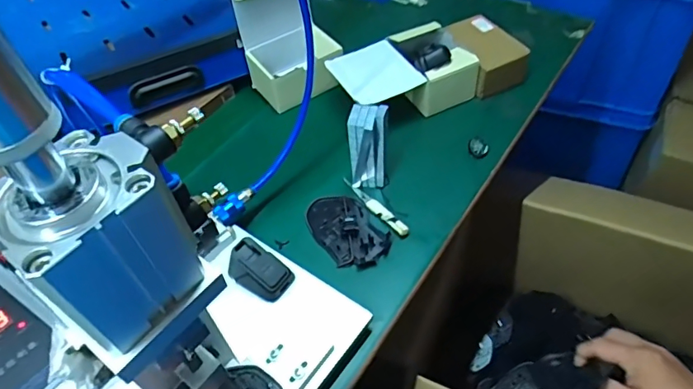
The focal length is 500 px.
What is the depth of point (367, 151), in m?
0.584
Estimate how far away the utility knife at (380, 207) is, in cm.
61.2
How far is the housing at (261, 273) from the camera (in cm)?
51.9
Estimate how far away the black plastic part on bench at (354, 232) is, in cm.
59.3
